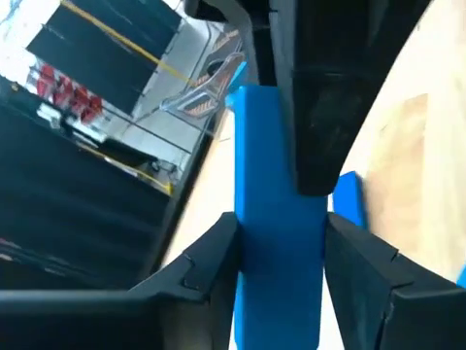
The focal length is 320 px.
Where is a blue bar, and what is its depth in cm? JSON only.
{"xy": [282, 217], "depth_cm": 10.0}
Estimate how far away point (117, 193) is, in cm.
147.3
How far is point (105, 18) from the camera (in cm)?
369.7
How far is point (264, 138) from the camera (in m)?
0.097
